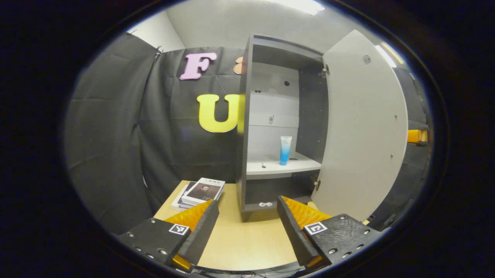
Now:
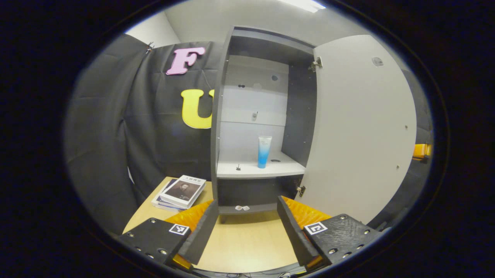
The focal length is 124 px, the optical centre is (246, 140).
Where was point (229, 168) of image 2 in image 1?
[256, 166]
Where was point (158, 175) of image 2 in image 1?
[173, 179]
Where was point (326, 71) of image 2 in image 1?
[334, 76]
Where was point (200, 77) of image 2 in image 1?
[214, 82]
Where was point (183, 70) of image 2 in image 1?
[196, 75]
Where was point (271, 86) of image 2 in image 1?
[284, 91]
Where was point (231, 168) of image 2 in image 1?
[257, 166]
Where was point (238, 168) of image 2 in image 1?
[263, 166]
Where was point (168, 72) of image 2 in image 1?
[181, 77]
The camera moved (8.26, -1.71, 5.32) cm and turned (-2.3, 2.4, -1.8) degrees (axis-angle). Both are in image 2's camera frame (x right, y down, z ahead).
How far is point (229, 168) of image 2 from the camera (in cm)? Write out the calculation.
Match in image 1: (256, 166)
Lens distortion: too large to triangulate
Depth: about 47.7 cm
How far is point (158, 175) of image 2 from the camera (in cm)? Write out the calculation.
Match in image 1: (173, 179)
Lens distortion: too large to triangulate
Depth: about 84.3 cm
